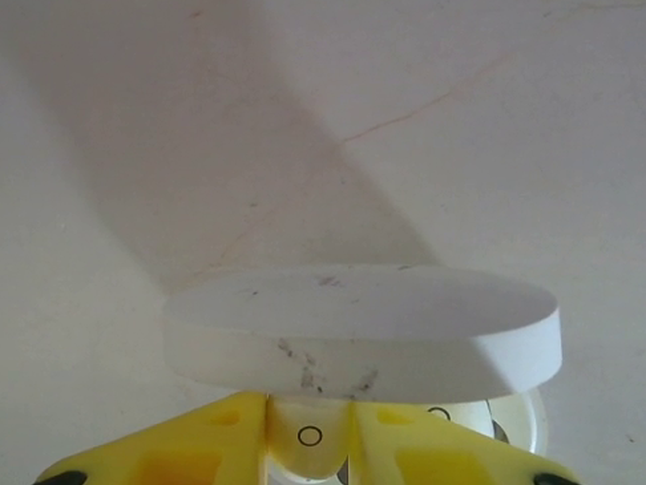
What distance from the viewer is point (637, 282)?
0.326 ft

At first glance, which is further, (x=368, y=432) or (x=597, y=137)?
(x=597, y=137)

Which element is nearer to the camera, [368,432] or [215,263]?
[368,432]

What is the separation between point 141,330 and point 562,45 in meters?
0.12

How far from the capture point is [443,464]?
73 mm

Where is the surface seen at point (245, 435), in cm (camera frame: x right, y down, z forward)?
(-1.1, 2.8, 7.5)

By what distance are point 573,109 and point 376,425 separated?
68mm

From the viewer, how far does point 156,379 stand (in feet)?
0.44

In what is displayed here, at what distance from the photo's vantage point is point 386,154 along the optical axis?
0.11 meters

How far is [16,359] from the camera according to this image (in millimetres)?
149

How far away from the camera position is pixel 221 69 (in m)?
0.12

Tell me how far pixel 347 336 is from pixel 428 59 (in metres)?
0.07

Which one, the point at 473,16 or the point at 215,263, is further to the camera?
the point at 215,263

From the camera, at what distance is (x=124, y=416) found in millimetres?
140

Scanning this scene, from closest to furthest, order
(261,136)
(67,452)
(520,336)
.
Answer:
(520,336)
(261,136)
(67,452)

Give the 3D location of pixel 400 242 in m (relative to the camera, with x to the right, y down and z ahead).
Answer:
(0.016, 0.000, 0.111)

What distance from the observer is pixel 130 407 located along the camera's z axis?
13.9cm

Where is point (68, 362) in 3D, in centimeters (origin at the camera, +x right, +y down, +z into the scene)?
(-7.1, 3.3, 14.3)

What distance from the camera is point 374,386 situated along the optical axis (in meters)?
0.06

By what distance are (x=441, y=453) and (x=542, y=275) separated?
0.154ft

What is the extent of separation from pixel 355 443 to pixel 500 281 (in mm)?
42

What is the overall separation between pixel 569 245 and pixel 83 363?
12.5 centimetres

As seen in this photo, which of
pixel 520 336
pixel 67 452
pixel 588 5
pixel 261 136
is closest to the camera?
pixel 520 336
